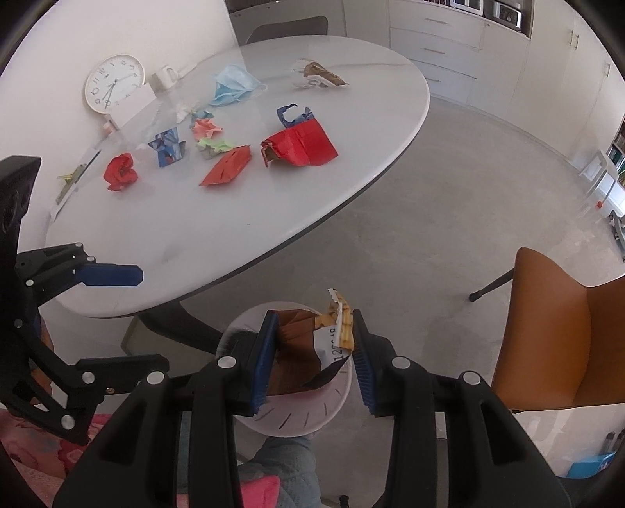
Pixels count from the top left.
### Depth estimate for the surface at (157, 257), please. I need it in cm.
The surface at (157, 257) sits about 25.0cm away.

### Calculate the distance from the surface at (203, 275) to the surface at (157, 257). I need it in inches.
The distance is about 3.2in.

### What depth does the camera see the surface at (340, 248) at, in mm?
About 1064mm.

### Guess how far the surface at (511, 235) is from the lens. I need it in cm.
It's 94.9cm away.

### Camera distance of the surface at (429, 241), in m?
I'd say 1.014m.

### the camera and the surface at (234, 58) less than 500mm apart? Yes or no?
no

